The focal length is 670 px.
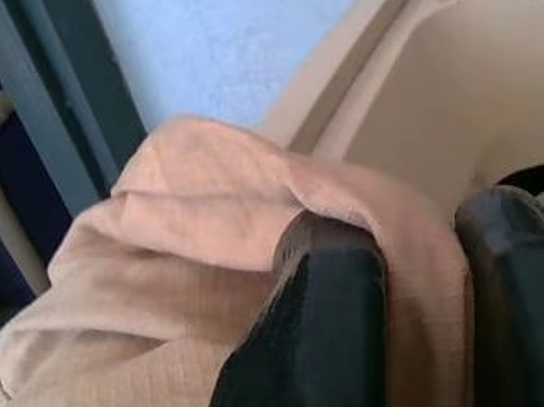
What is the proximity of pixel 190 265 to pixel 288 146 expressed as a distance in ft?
0.242

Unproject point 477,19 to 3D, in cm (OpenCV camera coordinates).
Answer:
(8.3, -7.5, 26.1)

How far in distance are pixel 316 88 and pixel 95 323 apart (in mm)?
119

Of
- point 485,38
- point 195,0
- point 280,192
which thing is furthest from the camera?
point 195,0

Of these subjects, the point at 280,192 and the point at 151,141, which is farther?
the point at 151,141

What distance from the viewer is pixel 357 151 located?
208 mm

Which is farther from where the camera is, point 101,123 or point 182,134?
point 101,123

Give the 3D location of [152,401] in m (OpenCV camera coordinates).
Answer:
(-0.018, 0.030, 0.109)

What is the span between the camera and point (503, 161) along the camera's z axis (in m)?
0.310

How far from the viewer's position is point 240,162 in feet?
0.382

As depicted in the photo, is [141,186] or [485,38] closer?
[141,186]

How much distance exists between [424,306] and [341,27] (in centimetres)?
19.9

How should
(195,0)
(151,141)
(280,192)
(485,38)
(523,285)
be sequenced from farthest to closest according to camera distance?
(195,0) → (485,38) → (151,141) → (280,192) → (523,285)

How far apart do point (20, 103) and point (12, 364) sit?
0.550 m

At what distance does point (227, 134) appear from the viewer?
0.403 ft

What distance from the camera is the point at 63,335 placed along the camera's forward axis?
5.50 inches

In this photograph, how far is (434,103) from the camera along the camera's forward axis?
0.876 feet

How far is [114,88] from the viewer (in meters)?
0.666

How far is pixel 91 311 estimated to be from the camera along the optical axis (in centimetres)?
13.2

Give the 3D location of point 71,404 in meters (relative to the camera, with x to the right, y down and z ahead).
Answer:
(-0.032, 0.032, 0.116)

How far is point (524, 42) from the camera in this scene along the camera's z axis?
0.260 m

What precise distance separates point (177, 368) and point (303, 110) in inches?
4.58

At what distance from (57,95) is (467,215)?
61.0 cm
